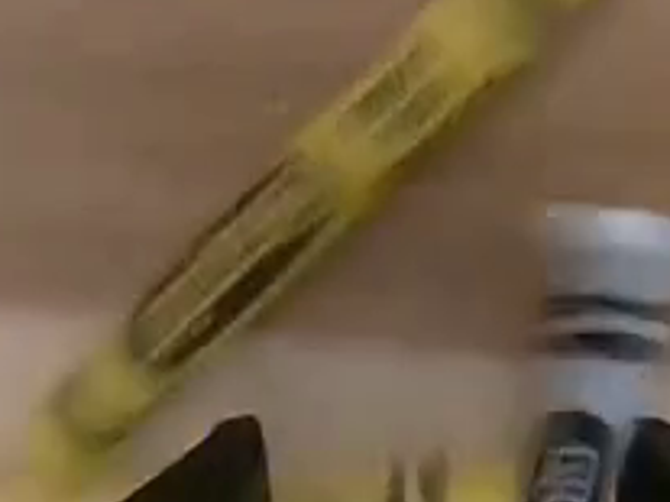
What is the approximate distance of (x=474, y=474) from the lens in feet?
0.380

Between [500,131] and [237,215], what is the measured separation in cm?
2.6

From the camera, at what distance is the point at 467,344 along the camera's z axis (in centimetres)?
10.8

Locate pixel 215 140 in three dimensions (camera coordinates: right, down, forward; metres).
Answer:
(-0.011, -0.010, 0.097)

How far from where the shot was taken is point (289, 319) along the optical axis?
0.107 m

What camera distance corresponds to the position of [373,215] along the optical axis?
0.100 metres

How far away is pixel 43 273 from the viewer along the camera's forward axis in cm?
10.6

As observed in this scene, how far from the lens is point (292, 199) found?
0.097m

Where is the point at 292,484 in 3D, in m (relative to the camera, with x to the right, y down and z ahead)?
(-0.005, 0.026, 0.118)

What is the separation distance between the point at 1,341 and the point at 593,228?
0.203 ft

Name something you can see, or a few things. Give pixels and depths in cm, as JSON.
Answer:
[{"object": "grey crayon", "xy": [564, 493], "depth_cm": 11.2}, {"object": "yellow crayon", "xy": [335, 160], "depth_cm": 9.4}]

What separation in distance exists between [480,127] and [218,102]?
24mm

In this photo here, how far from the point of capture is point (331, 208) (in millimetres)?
96

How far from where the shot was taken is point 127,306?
107 millimetres

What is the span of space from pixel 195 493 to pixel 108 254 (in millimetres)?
30

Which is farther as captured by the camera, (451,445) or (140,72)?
(451,445)

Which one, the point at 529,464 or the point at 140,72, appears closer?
the point at 140,72
